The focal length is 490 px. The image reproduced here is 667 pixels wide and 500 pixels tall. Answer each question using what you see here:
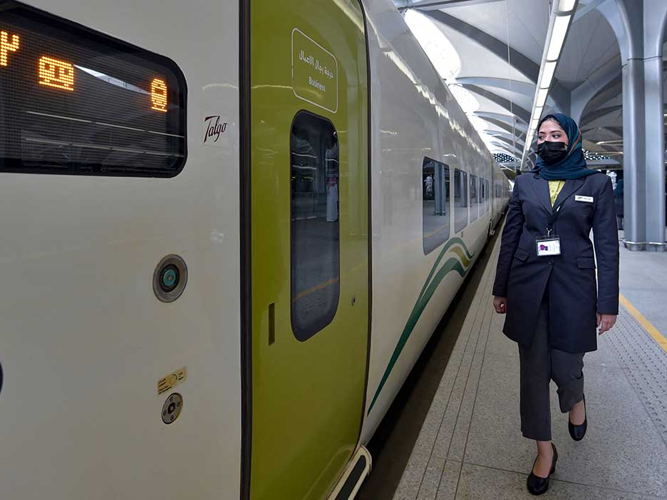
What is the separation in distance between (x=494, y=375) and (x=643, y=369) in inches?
47.2

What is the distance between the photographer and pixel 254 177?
1.35m

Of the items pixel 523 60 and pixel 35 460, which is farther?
pixel 523 60

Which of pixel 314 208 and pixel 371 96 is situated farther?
pixel 371 96

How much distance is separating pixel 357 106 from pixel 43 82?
1460 millimetres

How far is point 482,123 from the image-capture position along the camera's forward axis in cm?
4000

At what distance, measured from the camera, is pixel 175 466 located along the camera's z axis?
1098 mm

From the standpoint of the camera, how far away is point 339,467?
6.94 feet

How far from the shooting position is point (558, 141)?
237 centimetres

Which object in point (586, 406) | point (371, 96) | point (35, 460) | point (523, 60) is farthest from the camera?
point (523, 60)

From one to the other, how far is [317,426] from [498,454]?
1.50 m

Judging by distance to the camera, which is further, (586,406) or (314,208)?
(586,406)

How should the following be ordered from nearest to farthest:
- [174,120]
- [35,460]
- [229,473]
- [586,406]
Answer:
[35,460] → [174,120] → [229,473] → [586,406]

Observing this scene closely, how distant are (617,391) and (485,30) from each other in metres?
19.6

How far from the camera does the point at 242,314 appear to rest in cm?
130

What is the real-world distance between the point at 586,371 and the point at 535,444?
136cm

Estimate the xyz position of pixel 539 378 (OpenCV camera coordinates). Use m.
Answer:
(1.00, 0.62, 2.39)

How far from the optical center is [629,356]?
4217 millimetres

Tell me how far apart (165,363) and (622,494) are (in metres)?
2.41

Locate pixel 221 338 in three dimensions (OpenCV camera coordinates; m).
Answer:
(-0.28, 0.22, 1.22)

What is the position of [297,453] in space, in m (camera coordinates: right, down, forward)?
(-0.12, 0.68, 1.64)

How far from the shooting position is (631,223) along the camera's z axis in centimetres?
1083

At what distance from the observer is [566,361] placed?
2.35 m
